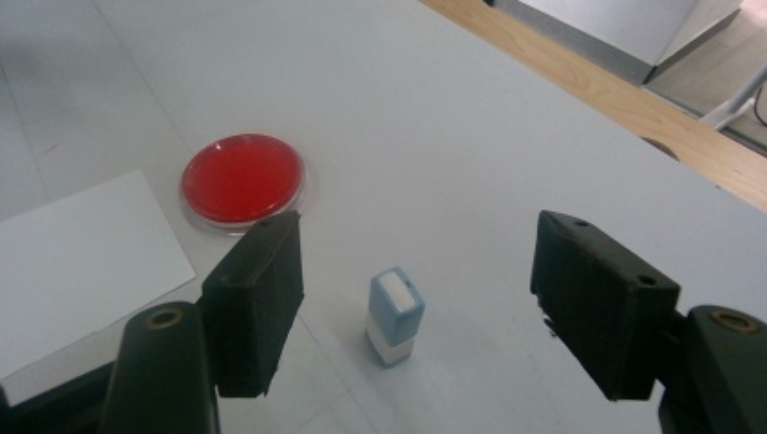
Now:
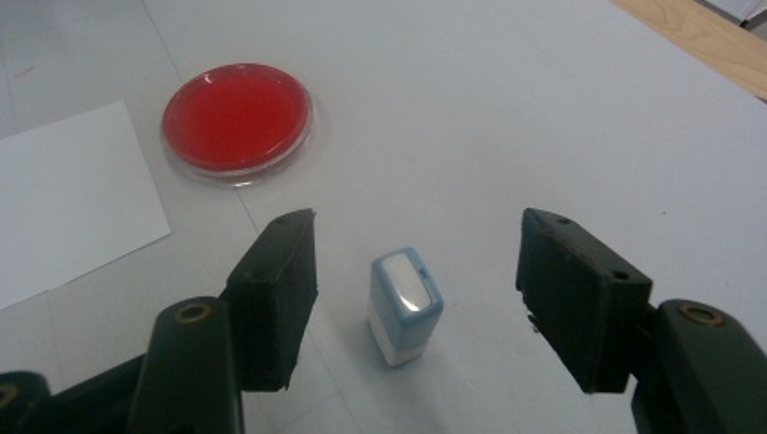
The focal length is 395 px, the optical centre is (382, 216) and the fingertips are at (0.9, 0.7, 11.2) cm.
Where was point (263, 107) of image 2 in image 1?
[265, 169]
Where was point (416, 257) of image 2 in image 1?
[403, 273]
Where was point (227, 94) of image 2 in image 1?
[234, 159]
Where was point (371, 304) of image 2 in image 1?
[370, 315]
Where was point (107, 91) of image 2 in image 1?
[126, 162]
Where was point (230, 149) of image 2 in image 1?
[239, 204]
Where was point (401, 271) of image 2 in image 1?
[393, 284]
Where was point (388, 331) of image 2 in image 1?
[384, 332]
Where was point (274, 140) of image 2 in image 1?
[275, 195]
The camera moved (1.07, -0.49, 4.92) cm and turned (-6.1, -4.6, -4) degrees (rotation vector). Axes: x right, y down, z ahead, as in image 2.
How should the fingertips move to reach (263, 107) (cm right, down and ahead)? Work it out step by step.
In image 1: (265, 169)
Lens distortion: small
With the camera's turn undone = (265, 169) rotated by (6.1, 4.6, 4) degrees = (302, 120)
Shift in x = 302 − 263 = 39 px
Pixels from centre = 302 − 382 = -80 px
Depth = (focal length × move right − pixels from centre × move ahead) ÷ shift = (395 × 1.07 − (-80) × 4.92) ÷ 39 = (422.65 − (-393.6)) ÷ 39 = 816.25 ÷ 39 = 20.9 cm
Right of the camera = (x − centre x) × depth ÷ focal length = (263 − 382) × 20.9 ÷ 395 = -6.3 cm
Down from the camera = (y − centre y) × depth ÷ focal length = (107 − 216) × 20.9 ÷ 395 = -5.8 cm
Offset = (right, down, depth) − fingertips = (-6.3, -5.8, 20.9) − (0.9, 0.7, 11.2) = (-7.2, -6.5, 9.7) cm
Between the fingers? no
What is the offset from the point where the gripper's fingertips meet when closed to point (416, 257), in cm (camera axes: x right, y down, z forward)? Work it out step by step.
In image 1: (403, 273)
Lens distortion: small
With the camera's turn undone = (403, 273) rotated by (6.1, 4.6, 4) degrees = (432, 233)
Shift in y = 233 − 257 = -24 px
Pixels from centre = 233 − 216 = 17 px
Depth = (focal length × move down − pixels from centre × move ahead) ÷ shift = (395 × (-0.49) − 17 × 4.92) ÷ (-24) = (-193.55 − 83.64) ÷ (-24) = -277.19 ÷ (-24) = 11.5 cm
Right of the camera = (x − centre x) × depth ÷ focal length = (416 − 382) × 11.5 ÷ 395 = 1.0 cm
Down from the camera = (y − centre y) × depth ÷ focal length = (257 − 216) × 11.5 ÷ 395 = 1.2 cm
Offset = (right, down, depth) − fingertips = (1.0, 1.2, 11.5) − (0.9, 0.7, 11.2) = (0.1, 0.5, 0.3) cm
Between the fingers? yes
